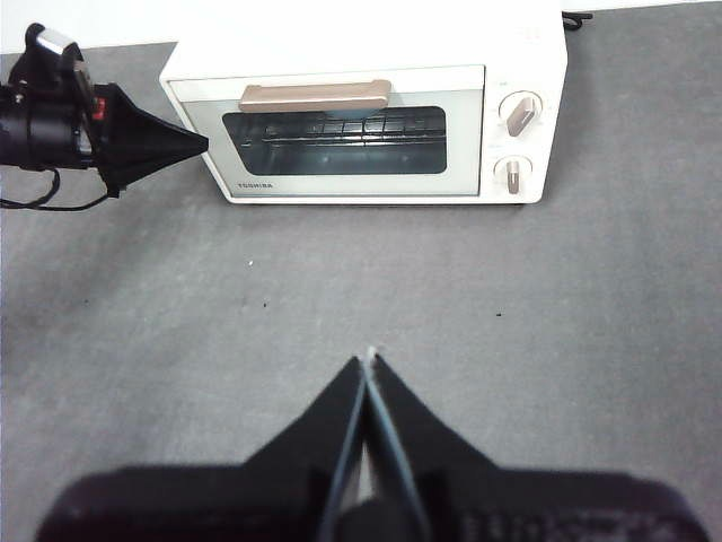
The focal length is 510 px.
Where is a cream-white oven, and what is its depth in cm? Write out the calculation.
Location: (424, 106)
Opposite edges: (174, 104), (559, 101)
Apparent size = sqrt((559 - 174)**2 + (104 - 101)**2) = 385 px
Real size ~ 35.4 cm
Distance from the camera = focal length * real size / apparent size = 510 * 35.4 / 385 = 46.9 cm
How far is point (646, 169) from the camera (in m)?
0.599
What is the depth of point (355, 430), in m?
0.101
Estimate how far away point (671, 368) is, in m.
0.465
